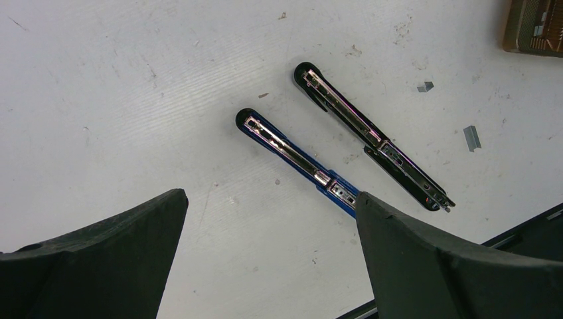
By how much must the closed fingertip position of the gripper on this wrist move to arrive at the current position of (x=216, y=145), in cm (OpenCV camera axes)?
(-7.1, -3.9, 20.0)

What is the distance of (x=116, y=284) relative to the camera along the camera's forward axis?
8.7 centimetres

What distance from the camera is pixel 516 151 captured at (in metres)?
0.424

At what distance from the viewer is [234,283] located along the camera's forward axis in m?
0.395

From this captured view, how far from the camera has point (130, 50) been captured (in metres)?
0.310

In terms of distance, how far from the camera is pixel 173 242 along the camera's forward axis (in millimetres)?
133

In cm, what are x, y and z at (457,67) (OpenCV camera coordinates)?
(23.6, -12.7, 37.9)

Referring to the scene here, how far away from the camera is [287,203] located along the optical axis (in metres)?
0.381

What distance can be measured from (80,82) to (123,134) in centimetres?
6.9

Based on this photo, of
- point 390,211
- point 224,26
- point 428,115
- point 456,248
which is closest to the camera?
point 456,248

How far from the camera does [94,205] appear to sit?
340 millimetres

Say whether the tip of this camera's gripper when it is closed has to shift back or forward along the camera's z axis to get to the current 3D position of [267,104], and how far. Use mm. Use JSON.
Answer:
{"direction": "forward", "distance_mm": 199}

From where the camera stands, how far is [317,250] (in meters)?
0.405

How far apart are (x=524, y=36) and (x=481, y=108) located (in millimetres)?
96

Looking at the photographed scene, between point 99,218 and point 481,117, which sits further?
point 481,117

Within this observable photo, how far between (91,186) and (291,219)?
24.9 centimetres

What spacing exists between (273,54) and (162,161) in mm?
183

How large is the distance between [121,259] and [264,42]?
298 mm

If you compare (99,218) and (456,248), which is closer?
(456,248)

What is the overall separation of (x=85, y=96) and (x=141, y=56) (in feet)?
0.250

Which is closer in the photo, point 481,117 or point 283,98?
point 283,98

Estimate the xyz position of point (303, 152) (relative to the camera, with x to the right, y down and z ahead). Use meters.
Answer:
(0.028, -0.013, 0.346)

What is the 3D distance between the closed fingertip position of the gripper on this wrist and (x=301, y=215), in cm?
24.8

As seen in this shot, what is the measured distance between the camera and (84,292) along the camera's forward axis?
73 millimetres

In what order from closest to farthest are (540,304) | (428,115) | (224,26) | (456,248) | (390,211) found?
1. (540,304)
2. (456,248)
3. (390,211)
4. (224,26)
5. (428,115)

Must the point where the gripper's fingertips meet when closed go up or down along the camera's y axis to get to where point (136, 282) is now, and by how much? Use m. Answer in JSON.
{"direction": "down", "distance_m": 0.025}

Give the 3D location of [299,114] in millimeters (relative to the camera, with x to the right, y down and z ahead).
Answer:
(25, -60, 358)
